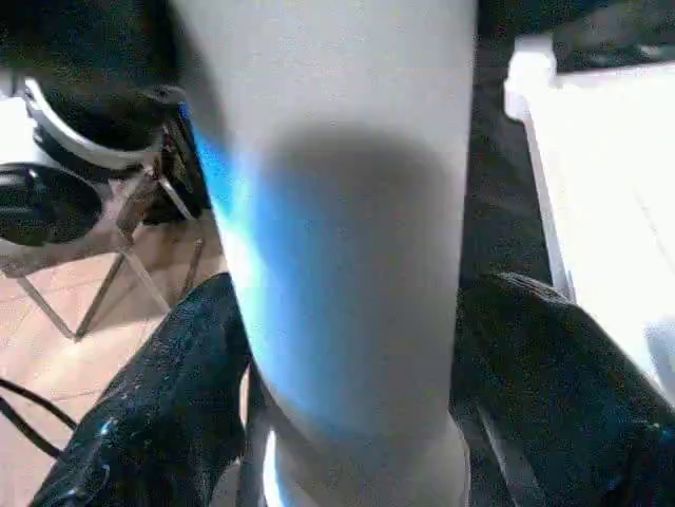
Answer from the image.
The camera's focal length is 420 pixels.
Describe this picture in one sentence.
A smooth pale cylinder with a blue glow on its side fills the middle of the view, with dark shiny gripper parts on both sides, a metal-legged stand on a tiled floor at the left and a bright white surface at the right.
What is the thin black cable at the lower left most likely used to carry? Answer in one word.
Electricity
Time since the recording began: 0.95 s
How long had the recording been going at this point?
It had been going for 0.95 s.
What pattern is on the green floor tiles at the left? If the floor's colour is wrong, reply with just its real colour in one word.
Beige
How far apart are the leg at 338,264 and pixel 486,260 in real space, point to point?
~31.7 cm
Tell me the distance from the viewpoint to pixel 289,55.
Roughly 4.7 cm.
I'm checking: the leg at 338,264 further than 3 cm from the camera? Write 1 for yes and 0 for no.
1
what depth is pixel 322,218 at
Roughly 5.6 cm from the viewpoint.
